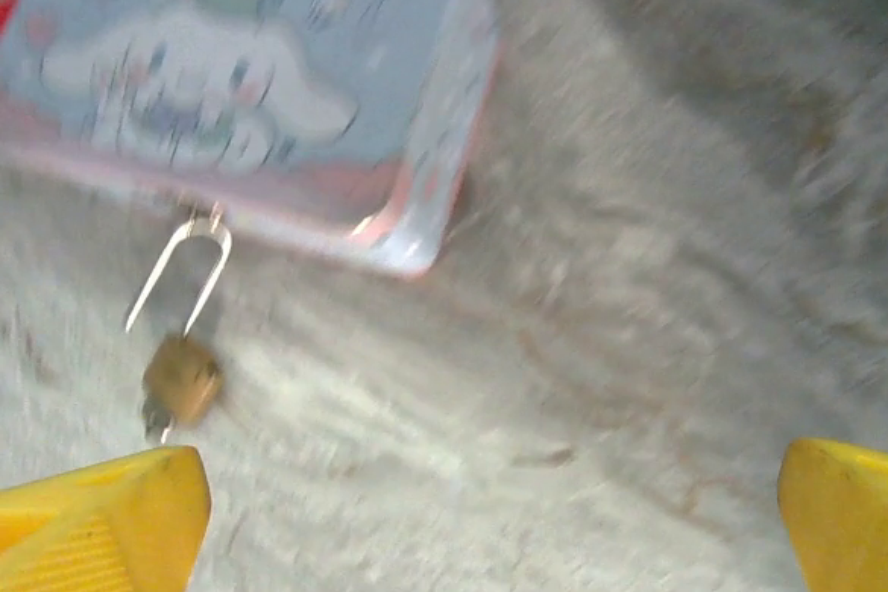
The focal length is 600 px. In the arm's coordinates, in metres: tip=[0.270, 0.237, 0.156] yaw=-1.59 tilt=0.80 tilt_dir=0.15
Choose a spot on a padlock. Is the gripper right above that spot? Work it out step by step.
Padlock: at (184, 377)
Spot straight below the gripper: (560, 458)
Gap right in the picture ≈ -0.151 m
Gap up in the picture ≈ 0.032 m
Picture right, in the arm's axes = (cos(yaw), sin(yaw)) = (cos(-1.59), sin(-1.59)) = (-0.019, -1.000)
Picture up, in the arm's axes = (-sin(yaw), cos(yaw)) = (1.000, -0.019)
Move = gap right · picture right + gap up · picture up = -0.151 · (-0.019, -1.000) + 0.032 · (1.000, -0.019) = (0.035, 0.150) m
Target = tip + move = (0.270, 0.237) + (0.035, 0.150) = (0.305, 0.387) m
Distance to move = √(0.035² + 0.150²) = 0.154 m
Lined up (within 0.02 m)? 0.154 ≥ 0.02, so no
